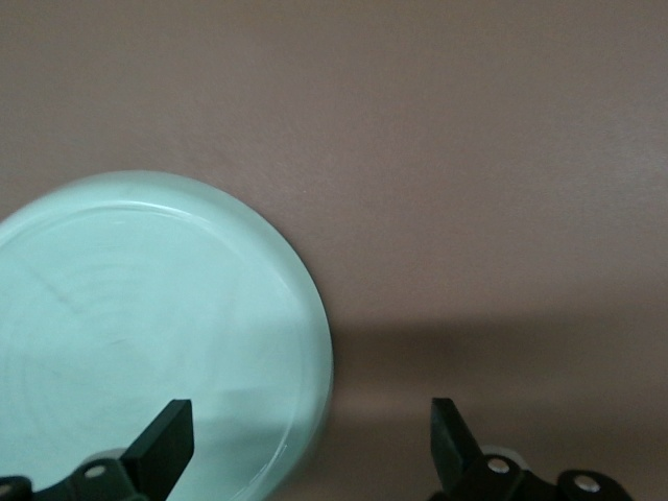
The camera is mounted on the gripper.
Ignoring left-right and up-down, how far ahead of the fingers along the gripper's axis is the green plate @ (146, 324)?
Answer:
Around 3.4 centimeters to go.
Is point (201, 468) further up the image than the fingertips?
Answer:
No.
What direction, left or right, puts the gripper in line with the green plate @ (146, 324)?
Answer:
Left!
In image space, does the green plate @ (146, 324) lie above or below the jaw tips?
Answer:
In the picture, the green plate @ (146, 324) is above the jaw tips.
